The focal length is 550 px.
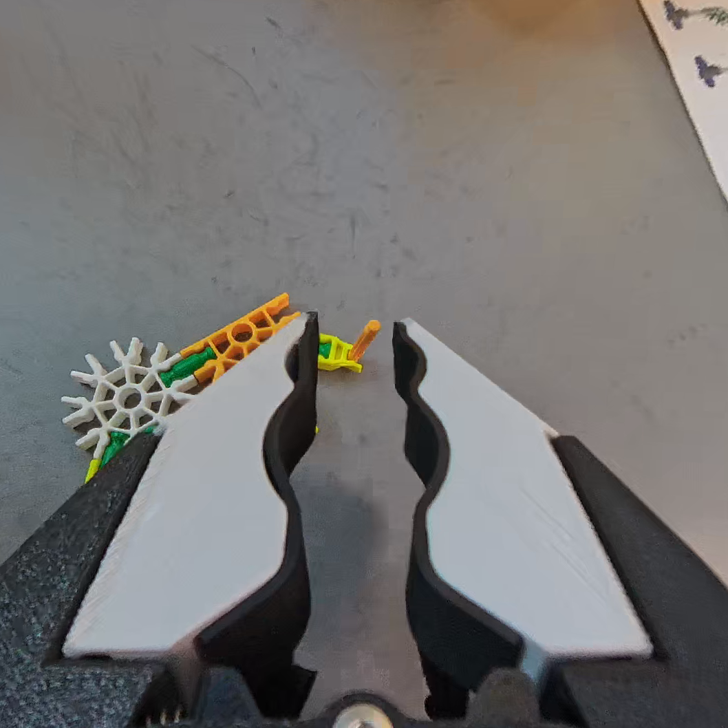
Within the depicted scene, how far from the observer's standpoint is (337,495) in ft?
0.54

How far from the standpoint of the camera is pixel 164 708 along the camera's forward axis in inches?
2.36

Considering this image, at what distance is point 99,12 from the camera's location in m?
0.21

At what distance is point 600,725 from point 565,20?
26.2 centimetres

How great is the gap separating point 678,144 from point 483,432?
18.8cm

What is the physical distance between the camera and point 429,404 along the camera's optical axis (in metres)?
0.10

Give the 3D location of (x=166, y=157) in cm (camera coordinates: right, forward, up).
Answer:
(-6.9, 19.7, 7.2)

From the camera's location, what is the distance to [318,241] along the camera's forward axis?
7.55 inches

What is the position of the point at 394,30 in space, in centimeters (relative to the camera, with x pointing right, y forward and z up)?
(1.2, 22.6, 13.2)

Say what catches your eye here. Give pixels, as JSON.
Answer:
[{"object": "small toy-rod assembly", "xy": [194, 373]}]

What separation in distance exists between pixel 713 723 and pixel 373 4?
0.25 m

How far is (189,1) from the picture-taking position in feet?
0.72

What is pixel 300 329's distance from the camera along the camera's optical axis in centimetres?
12.6

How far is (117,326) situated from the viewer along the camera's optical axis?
0.17 metres
